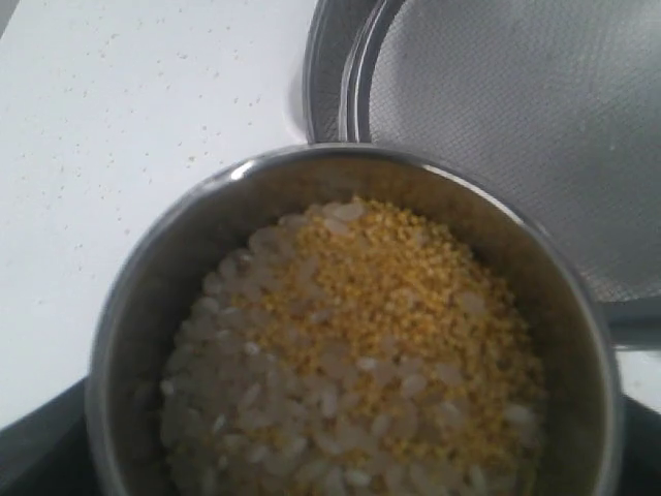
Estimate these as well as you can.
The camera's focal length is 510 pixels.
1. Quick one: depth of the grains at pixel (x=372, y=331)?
0.080 m.
